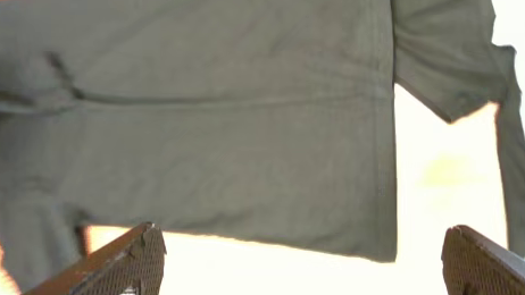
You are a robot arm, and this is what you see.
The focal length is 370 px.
Q: How far into the scene is the black garment at [171, 99], counting from the camera, in centimeters?
A: 44.6 cm
Q: Looking at the gripper, is the black garment at [171, 99] off to its left or its right?
A: Left
